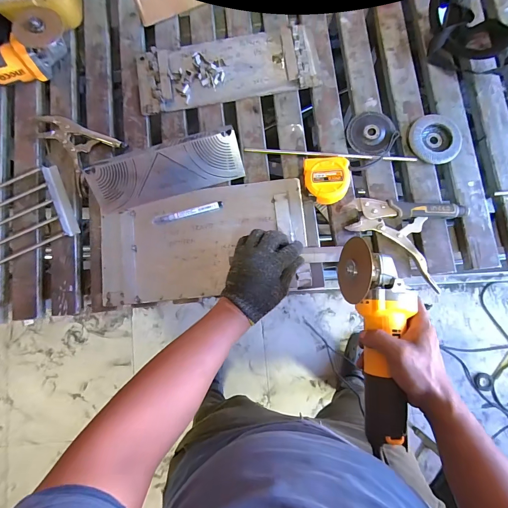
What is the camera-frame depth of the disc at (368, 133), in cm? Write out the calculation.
Edge pixels: (346, 133), (398, 133)
Physical size across the line of sight ≈ 9.8 cm
Size in pixels = 398 - 346 = 52 px
Focal length ≈ 300 px
Distance = focal length * physical size / size in pixels = 300 * 9.8 / 52 = 56.5 cm
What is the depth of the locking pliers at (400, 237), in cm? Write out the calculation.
Edge pixels: (342, 209), (466, 209)
Physical size across the line of sight ≈ 22.0 cm
Size in pixels = 466 - 342 = 124 px
Distance = focal length * physical size / size in pixels = 300 * 22.0 / 124 = 53.2 cm
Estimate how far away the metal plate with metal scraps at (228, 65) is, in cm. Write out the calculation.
Edge pixels: (138, 84), (316, 54)
Physical size across the line of sight ≈ 35.7 cm
Size in pixels = sqrt((316 - 138)^2 + (84 - 54)^2) = 181 px
Distance = focal length * physical size / size in pixels = 300 * 35.7 / 181 = 59.2 cm
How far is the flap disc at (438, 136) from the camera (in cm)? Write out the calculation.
Edge pixels: (407, 139), (462, 139)
Physical size across the line of sight ≈ 10.1 cm
Size in pixels = 462 - 407 = 55 px
Distance = focal length * physical size / size in pixels = 300 * 10.1 / 55 = 55.1 cm
